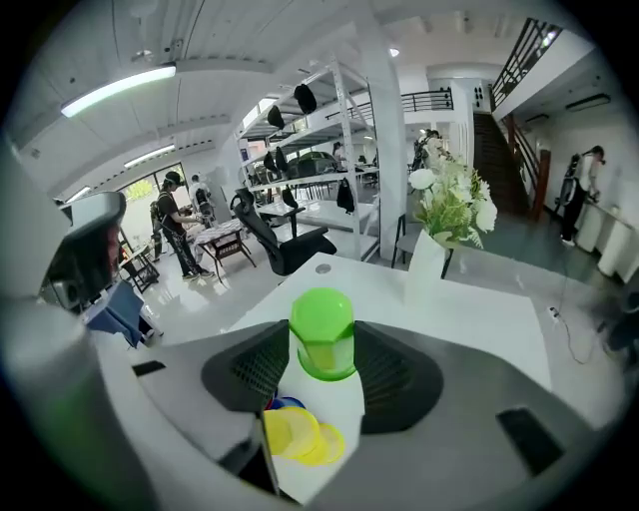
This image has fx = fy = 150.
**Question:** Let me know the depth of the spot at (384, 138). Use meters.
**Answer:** 1.100 meters

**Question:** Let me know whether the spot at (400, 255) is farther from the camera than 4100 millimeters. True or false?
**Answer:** false

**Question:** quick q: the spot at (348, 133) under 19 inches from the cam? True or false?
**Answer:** false

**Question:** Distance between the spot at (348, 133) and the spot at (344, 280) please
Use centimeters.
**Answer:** 101.3 centimeters

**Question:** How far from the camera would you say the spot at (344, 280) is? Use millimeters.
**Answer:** 472 millimeters

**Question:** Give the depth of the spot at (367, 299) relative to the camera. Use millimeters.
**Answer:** 391 millimeters

